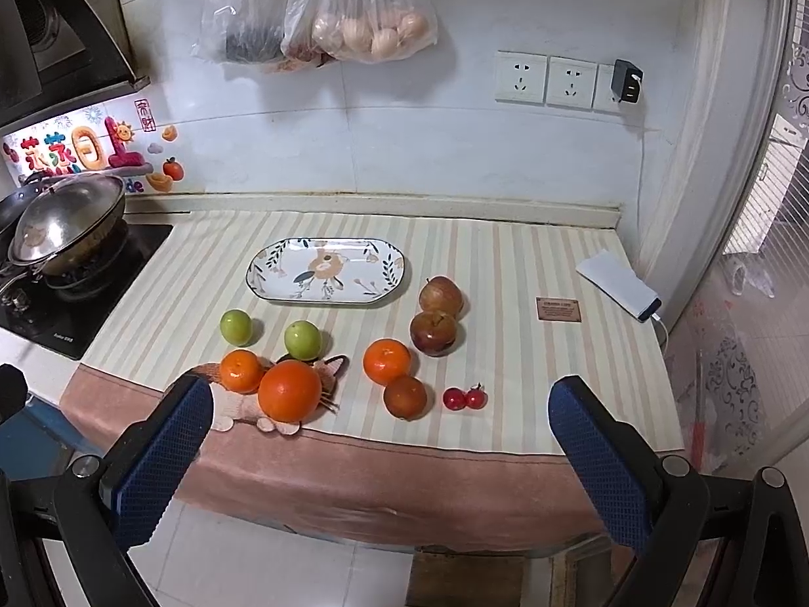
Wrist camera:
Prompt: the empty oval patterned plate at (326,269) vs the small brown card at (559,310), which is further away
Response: the empty oval patterned plate

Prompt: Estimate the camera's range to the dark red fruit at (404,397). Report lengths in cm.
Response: 48 cm

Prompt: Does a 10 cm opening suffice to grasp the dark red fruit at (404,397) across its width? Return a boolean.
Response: true

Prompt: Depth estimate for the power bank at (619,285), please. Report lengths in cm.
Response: 62 cm

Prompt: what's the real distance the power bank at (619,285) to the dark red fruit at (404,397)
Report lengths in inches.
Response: 17 in

